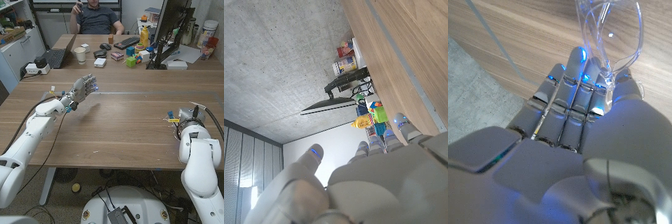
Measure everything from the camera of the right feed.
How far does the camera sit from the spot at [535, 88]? Somewhere near 58.5 cm.
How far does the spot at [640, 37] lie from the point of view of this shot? I'd estimate 17.7 cm.
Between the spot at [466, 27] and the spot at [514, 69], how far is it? ~14.3 cm
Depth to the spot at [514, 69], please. Close to 51.6 cm.
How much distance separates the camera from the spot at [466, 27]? It's 42.9 cm away.
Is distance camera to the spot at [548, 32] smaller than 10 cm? Nope
